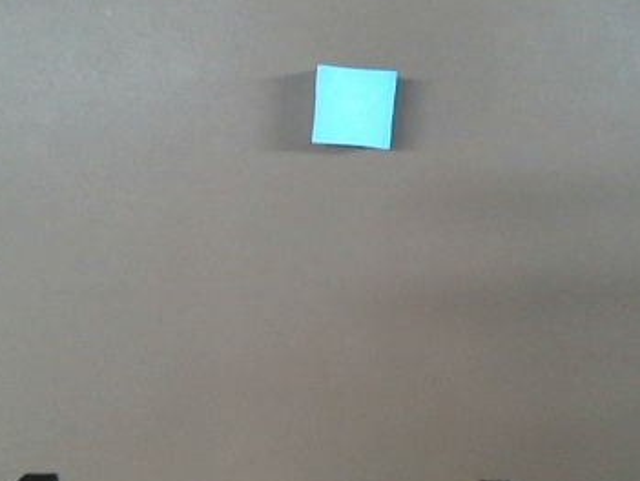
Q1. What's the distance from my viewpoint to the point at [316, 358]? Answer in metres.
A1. 0.646

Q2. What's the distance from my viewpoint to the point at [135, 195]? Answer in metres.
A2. 0.618

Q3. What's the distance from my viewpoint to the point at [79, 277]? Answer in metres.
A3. 0.630

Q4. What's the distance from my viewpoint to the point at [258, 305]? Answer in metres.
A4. 0.637

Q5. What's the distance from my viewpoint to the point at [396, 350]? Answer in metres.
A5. 0.646

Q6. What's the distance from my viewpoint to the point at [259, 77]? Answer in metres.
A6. 0.602

